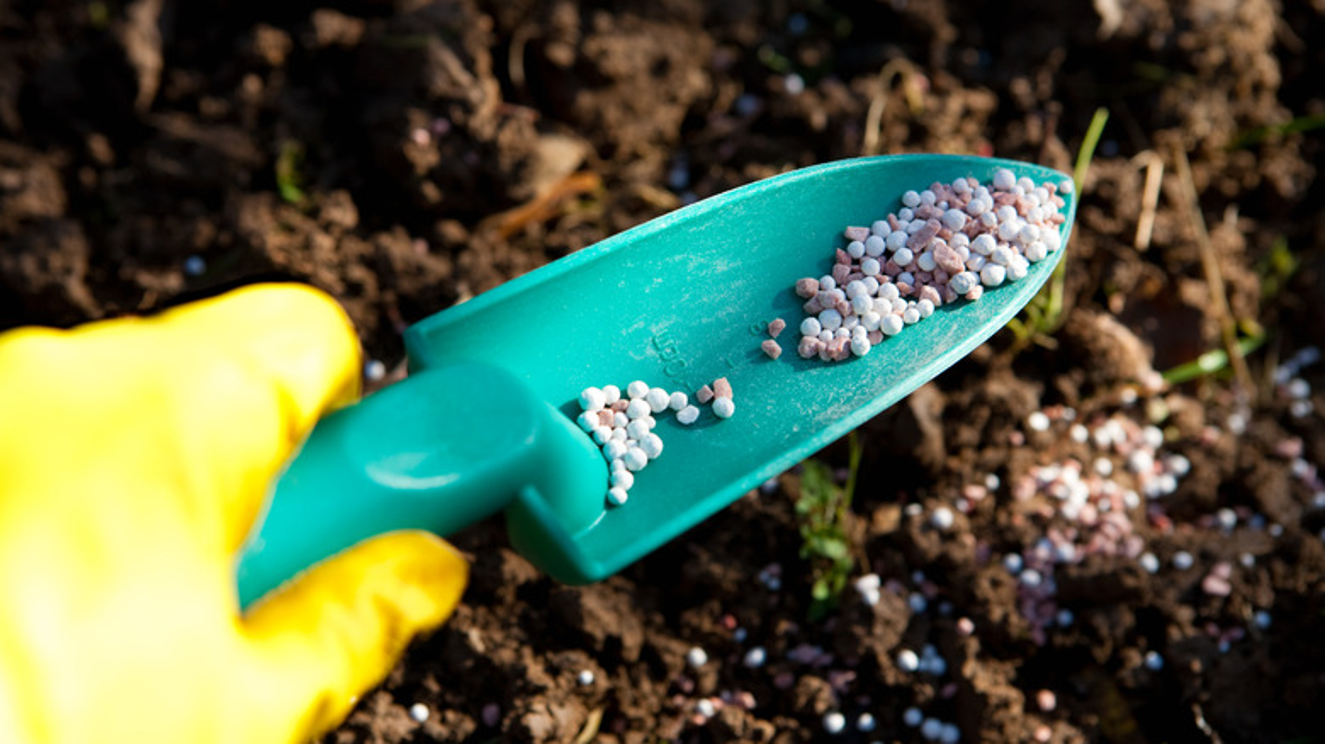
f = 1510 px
<question>In this image, which is closer: the trowel handle at (420, 471) or pixel (840, 196)?</question>
<answer>the trowel handle at (420, 471)</answer>
<question>At what distance from the camera does the teal plastic trowel at (619, 338) appear? No need to be exact. Don't use digits.</question>
<answer>three hundred eighteen millimetres</answer>
<question>Estimate the distance that separates the teal plastic trowel at (619, 338) and the twig on soil at (1213, 274). No need to be exact. Don't use digits.</question>
<answer>one hundred seventy-three millimetres</answer>
<question>In terms of distance to the camera, which is greater: pixel (558, 486) or the twig on soil at (1213, 274)?</question>
<answer>the twig on soil at (1213, 274)</answer>
<question>need distance pixel (840, 196) to the trowel handle at (420, 471)
No need to be exact. Don't use digits.</question>
<answer>one hundred twenty-one millimetres</answer>
<question>I'd like to know the distance between pixel (558, 486) and pixel (265, 162). No need to be exact. Don't use digits.</question>
<answer>one hundred forty-six millimetres</answer>
